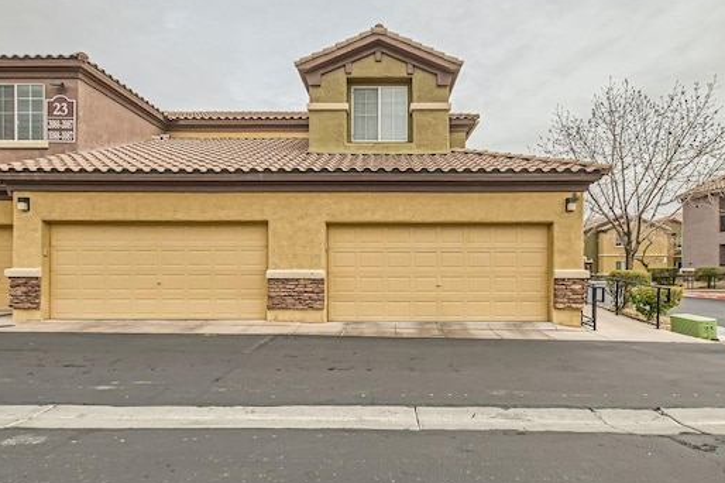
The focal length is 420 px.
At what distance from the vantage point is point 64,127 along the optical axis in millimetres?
14410

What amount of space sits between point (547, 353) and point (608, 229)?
41663mm

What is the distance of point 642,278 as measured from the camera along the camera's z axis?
14.3 m

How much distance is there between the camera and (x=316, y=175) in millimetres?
10909

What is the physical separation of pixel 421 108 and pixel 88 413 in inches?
455

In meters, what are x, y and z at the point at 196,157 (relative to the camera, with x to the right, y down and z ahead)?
(-5.01, -2.53, 12.94)

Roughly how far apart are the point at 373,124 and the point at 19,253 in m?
10.5

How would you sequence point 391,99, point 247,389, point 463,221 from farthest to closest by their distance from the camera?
point 391,99 → point 463,221 → point 247,389

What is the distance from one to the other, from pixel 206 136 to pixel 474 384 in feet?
55.6

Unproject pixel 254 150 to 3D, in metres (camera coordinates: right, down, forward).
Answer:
(-3.63, -3.06, 14.38)

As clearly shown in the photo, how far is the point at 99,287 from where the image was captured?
1144 centimetres

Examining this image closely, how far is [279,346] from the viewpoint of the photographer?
847 cm

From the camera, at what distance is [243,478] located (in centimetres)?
363

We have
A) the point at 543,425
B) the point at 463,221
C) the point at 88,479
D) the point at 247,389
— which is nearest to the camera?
the point at 88,479

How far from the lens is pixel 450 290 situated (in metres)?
11.0

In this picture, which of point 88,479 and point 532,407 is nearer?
point 88,479

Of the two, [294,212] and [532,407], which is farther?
[294,212]

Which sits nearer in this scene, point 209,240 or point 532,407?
point 532,407

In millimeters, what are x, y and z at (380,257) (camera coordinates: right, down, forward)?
(491, 452, 11223)

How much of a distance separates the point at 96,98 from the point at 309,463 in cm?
1621

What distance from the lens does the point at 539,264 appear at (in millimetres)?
10993

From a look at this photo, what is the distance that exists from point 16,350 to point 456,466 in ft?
28.6

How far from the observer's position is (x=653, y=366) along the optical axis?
23.2 feet
